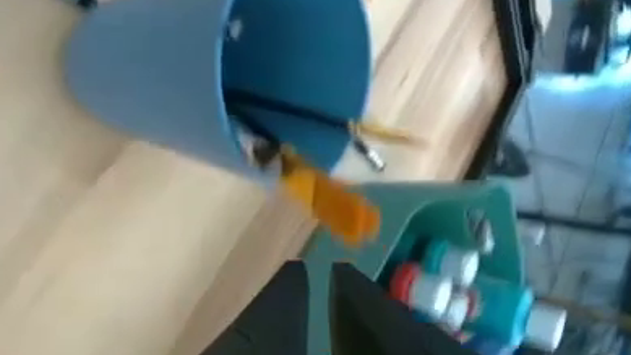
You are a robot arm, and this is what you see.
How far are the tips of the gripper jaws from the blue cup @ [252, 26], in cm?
14.5cm
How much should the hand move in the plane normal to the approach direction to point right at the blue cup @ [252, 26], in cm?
left 2.0cm and up 4.7cm
